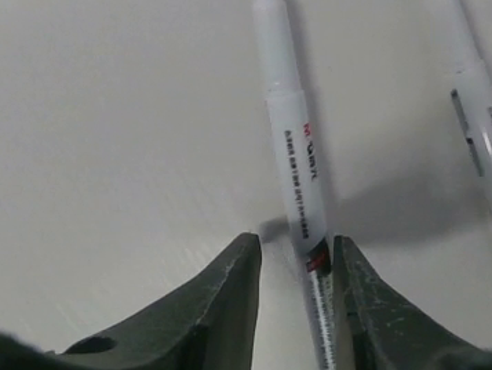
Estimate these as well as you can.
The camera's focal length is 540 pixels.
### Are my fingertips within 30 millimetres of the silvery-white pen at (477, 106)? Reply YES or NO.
NO.

